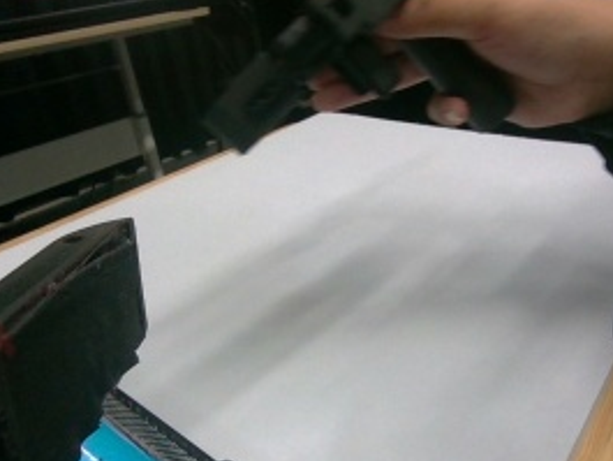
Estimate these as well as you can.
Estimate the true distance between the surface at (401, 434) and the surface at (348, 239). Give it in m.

Close to 0.206 metres.

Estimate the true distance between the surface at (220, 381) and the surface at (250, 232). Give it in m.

Close to 0.187 metres.

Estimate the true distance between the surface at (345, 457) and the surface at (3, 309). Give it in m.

Close to 0.219 metres.

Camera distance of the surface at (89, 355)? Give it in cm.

7.8 centimetres or so.

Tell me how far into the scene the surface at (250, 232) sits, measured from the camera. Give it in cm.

That's 47.3 centimetres.

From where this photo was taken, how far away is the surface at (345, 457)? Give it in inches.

9.8 inches from the camera.

